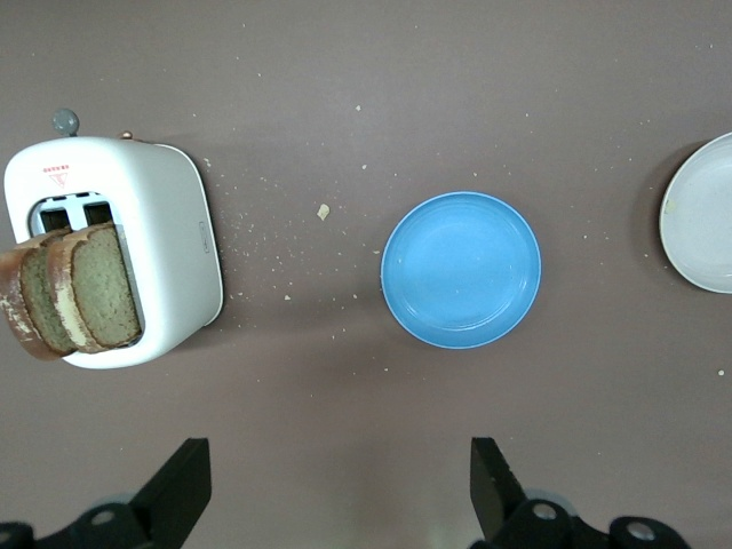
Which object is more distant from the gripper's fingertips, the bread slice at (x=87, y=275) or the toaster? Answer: The toaster.
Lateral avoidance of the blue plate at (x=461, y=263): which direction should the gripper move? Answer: Left.
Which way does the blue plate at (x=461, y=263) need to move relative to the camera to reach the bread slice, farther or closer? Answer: Closer.
